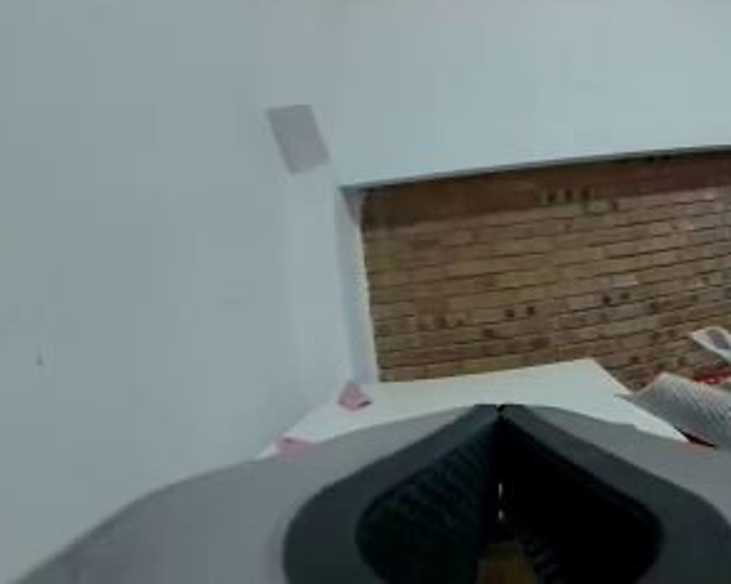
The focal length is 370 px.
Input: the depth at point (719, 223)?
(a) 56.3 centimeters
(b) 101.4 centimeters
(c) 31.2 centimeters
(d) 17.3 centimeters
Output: b
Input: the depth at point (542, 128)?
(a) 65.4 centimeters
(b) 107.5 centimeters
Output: b
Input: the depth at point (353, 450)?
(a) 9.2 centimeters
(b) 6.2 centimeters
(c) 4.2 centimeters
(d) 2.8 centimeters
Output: a
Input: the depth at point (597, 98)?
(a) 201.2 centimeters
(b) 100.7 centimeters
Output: b
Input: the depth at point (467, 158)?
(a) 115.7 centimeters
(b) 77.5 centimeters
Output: a
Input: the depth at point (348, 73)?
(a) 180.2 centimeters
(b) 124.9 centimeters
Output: b
